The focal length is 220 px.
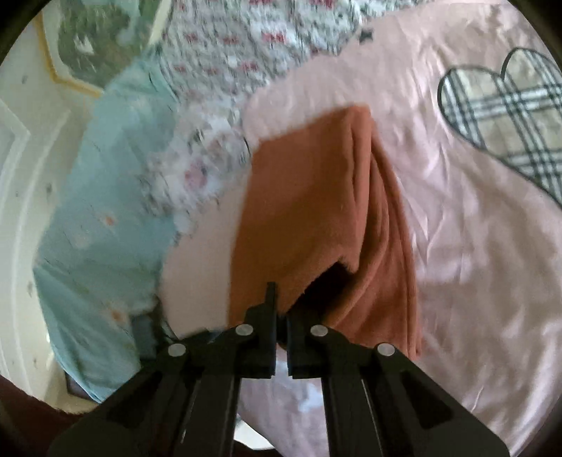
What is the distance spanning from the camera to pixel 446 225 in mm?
143

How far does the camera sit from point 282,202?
0.263 m

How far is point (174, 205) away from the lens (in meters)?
0.596

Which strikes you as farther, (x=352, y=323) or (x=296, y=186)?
(x=296, y=186)

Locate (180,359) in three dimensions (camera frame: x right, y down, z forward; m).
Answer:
(-0.037, 0.049, 0.064)

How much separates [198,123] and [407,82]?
539 mm

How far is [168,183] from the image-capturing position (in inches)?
22.48

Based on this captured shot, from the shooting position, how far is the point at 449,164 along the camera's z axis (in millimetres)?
153

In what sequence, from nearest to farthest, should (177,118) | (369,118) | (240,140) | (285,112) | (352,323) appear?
(352,323)
(369,118)
(285,112)
(240,140)
(177,118)

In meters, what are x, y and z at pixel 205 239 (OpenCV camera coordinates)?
(-0.170, 0.025, 0.468)

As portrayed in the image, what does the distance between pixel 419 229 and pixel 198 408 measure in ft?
0.635

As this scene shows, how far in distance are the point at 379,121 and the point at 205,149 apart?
47.4cm

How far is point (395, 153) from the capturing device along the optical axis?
0.200 metres

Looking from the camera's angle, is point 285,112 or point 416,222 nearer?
point 416,222

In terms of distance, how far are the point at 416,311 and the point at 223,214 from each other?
39.9 cm

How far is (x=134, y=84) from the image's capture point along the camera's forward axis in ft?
1.545

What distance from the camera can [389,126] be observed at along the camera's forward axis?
21.2 cm

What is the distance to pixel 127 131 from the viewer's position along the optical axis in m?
0.491

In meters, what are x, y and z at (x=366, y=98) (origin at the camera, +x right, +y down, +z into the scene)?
(0.114, -0.174, 0.237)

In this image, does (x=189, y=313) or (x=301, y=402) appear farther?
(x=189, y=313)

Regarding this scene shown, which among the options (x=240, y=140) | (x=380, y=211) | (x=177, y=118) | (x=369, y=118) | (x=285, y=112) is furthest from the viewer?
(x=177, y=118)

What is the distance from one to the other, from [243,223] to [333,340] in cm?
24.9

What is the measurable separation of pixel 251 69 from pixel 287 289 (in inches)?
21.09
